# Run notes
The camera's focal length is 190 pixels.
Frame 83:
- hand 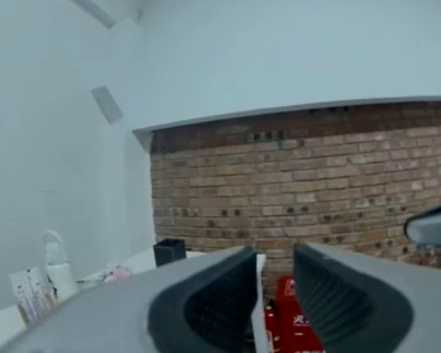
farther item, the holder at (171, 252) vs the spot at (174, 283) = The holder at (171, 252).
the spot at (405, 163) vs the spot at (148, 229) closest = The spot at (405, 163).
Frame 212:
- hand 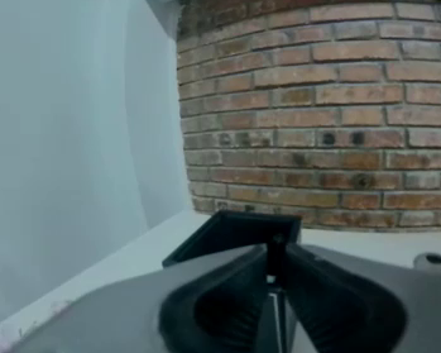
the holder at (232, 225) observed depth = 0.196m.
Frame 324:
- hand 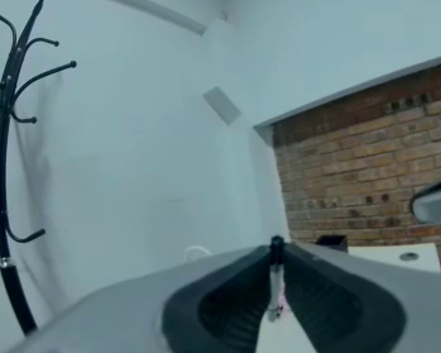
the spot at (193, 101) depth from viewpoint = 0.991m.
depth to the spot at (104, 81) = 0.724m.
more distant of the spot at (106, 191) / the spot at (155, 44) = The spot at (155, 44).
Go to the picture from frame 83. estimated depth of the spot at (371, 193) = 0.754m.
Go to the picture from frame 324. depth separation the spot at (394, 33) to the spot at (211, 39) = 0.615m.
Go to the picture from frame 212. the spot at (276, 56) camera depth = 0.438m.
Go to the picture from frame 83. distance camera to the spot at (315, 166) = 0.866m.
